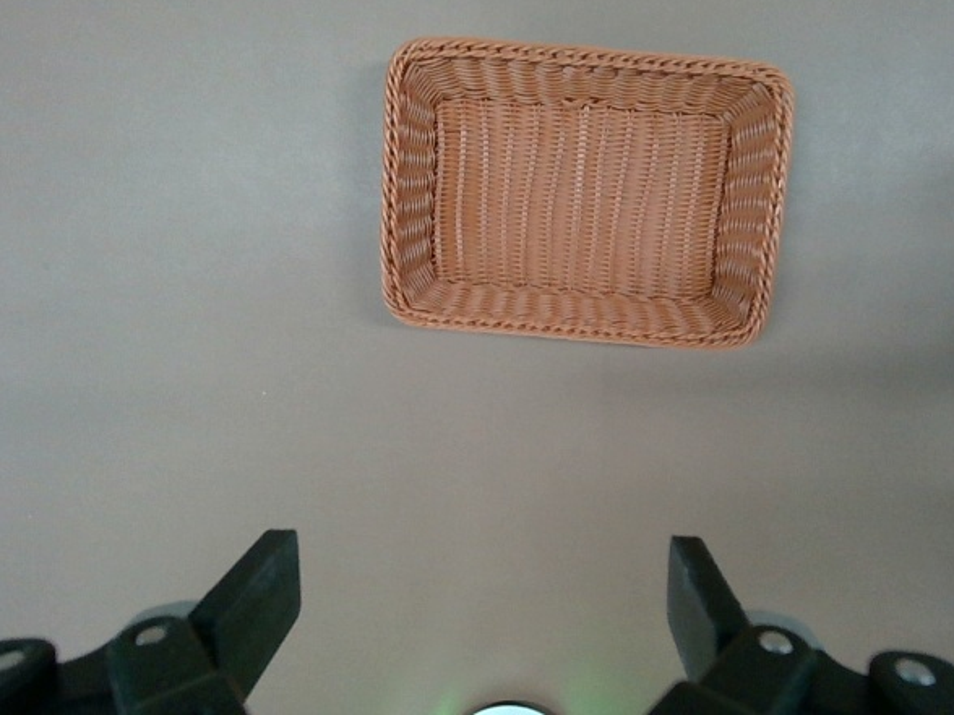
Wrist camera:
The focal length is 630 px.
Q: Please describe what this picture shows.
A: The picture shows an empty, rectangular, orange-brown woven basket on a plain grey surface, with two dark gripper fingers at the lower edge.
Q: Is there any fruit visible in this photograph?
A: No, there is no fruit visible.
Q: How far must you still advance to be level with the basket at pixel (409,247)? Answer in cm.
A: Roughly 42.0 centimetres ahead of the tips.
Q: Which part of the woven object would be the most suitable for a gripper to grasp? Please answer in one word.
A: Rim
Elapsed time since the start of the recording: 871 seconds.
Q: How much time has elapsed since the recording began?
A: 871 seconds
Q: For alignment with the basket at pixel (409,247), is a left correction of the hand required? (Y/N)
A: Y
